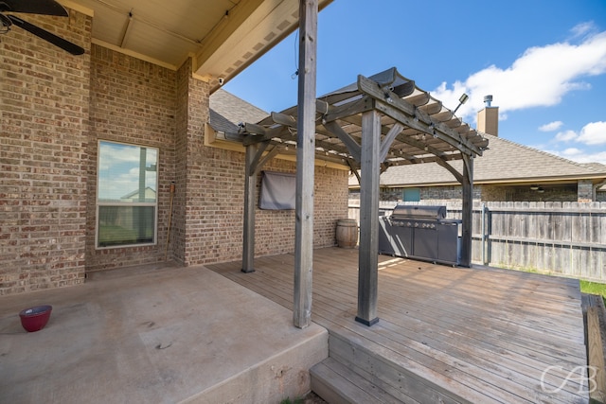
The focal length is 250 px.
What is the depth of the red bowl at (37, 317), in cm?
229.7
